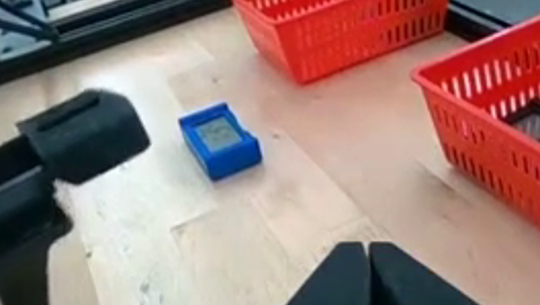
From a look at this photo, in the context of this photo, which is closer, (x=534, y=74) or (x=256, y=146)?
(x=534, y=74)

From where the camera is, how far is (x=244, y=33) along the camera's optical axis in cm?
59.3

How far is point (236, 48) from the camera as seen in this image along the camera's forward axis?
57.0 cm

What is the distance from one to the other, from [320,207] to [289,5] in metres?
0.243

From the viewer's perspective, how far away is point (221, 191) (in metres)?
0.396

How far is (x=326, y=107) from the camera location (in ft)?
1.484

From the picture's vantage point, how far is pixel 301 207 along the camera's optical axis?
1.200ft

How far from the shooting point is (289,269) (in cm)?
32.7

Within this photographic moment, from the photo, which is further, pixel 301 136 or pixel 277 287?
pixel 301 136

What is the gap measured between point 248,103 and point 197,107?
0.040m

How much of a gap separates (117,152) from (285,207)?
166 mm

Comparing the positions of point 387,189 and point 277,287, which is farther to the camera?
point 387,189

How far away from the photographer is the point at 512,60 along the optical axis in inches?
14.42

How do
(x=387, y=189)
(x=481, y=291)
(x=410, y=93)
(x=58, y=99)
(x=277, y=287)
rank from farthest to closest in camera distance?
(x=58, y=99)
(x=410, y=93)
(x=387, y=189)
(x=277, y=287)
(x=481, y=291)

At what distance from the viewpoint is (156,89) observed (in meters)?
0.536

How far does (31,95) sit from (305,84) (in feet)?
0.807

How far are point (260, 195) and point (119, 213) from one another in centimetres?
8.6

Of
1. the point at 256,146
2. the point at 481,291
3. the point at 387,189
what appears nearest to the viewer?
the point at 481,291

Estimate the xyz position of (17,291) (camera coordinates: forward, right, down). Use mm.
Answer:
(215, -80, 44)

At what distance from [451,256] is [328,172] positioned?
10.1cm

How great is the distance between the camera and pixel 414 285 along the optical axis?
3.37 inches

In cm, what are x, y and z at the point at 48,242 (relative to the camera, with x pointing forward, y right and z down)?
(21.8, -7.1, 2.9)

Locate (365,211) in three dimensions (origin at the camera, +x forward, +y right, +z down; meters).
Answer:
(0.351, 0.051, 0.032)
